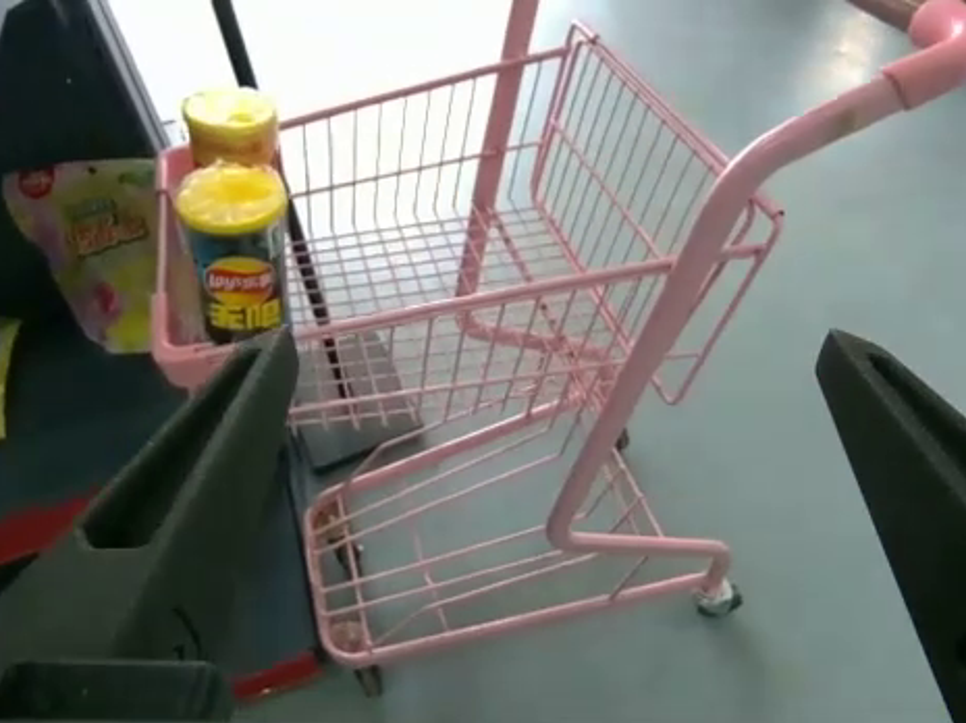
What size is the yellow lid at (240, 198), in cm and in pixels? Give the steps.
Physical span ~ 6.5 cm
Edges: (177, 198), (285, 198)
Span in the image = 285 - 177 = 108 px
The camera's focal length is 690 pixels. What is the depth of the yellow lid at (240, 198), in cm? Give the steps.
Depth = focal length * physical span / span in the image = 690 * 6.5 / 108 = 41.5 cm
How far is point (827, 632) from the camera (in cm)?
112.0
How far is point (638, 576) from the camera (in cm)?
113.8
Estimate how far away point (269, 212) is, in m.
0.428
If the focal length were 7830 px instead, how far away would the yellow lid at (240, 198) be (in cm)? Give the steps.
Depth = focal length * physical span / span in the image = 7830 * 6.5 / 108 = 471.2 cm
